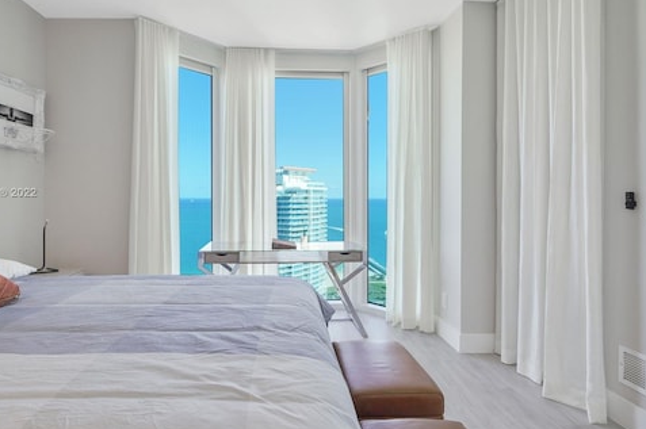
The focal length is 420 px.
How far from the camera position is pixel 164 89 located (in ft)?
10.9

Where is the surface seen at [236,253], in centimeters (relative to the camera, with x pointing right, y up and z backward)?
(-69, -30, -326)

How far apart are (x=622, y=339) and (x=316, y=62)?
324cm

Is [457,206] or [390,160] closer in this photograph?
[457,206]

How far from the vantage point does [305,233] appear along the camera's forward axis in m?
4.23

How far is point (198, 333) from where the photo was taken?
1.21 m

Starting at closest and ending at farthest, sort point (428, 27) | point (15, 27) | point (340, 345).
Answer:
point (340, 345) < point (15, 27) < point (428, 27)

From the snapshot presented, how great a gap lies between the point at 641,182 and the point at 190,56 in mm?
3340

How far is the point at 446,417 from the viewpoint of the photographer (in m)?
2.27

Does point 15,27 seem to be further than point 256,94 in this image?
No

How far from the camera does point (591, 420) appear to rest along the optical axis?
224cm

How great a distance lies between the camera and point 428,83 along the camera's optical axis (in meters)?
3.57

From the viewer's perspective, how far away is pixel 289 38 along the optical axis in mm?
3609

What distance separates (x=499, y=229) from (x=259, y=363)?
2.61 meters

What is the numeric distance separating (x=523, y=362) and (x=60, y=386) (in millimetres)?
2717

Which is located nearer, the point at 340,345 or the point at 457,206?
the point at 340,345

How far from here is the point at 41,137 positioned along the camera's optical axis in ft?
9.85

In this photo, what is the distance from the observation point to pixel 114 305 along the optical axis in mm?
1500

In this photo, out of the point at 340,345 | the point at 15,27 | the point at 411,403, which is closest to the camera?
the point at 411,403

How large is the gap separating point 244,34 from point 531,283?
2.91 metres

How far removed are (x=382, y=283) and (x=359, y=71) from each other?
214 cm

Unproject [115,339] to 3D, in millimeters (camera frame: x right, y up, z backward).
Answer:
(-576, -344, -1142)

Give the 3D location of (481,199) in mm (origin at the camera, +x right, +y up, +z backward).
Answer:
(1172, 118, -3192)
